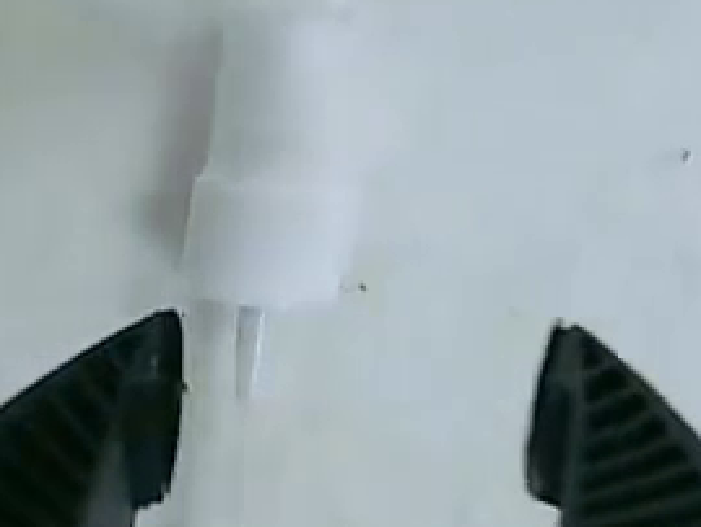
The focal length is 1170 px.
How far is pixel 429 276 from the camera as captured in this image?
18.9cm

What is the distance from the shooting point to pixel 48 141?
17.3 cm

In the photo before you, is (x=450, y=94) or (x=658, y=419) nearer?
(x=658, y=419)

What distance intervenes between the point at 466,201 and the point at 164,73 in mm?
51

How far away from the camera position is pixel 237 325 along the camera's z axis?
185mm

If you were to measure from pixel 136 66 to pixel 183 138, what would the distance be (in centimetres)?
1.3

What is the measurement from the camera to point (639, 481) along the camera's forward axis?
0.360ft

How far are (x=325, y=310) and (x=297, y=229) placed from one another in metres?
0.014

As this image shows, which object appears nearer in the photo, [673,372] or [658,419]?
[658,419]

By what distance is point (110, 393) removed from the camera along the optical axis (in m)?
0.123

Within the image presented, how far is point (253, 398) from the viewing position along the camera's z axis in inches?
7.40

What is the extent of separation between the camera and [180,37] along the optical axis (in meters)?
0.173

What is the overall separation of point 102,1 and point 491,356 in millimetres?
84

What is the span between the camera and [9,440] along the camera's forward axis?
4.42 inches

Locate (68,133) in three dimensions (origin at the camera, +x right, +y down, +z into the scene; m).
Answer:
(-0.042, -0.020, 0.174)

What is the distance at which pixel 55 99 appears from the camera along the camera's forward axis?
0.172 meters

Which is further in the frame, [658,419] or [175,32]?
[175,32]

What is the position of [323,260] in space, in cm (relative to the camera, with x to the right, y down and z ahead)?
(-0.4, 0.0, 18.4)

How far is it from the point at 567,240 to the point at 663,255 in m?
0.016

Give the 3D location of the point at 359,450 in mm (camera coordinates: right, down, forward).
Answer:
(1, 31, 193)
